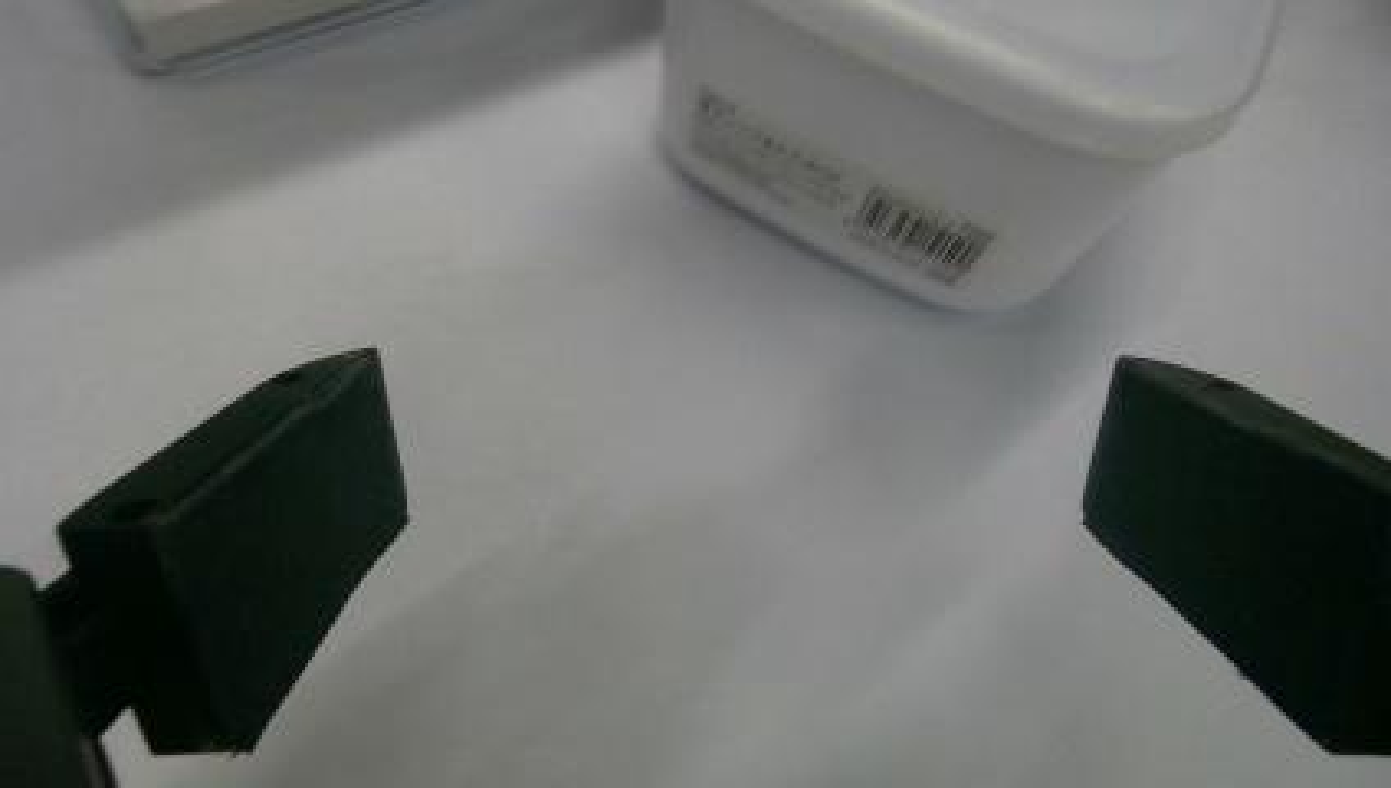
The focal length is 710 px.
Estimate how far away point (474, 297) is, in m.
0.155
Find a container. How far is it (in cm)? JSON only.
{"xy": [966, 136], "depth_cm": 13.1}
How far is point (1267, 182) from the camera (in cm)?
21.0
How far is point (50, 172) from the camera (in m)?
0.156
